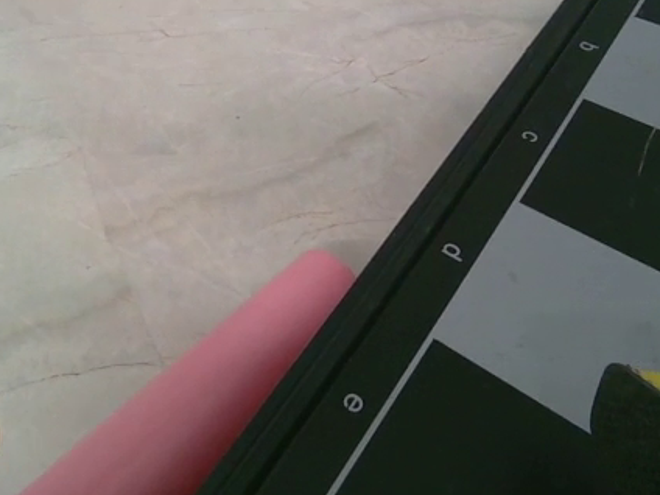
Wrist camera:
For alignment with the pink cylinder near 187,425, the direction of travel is left.
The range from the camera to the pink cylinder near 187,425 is 12.4 cm.
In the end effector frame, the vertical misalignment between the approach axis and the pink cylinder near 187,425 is 2.7 cm down.
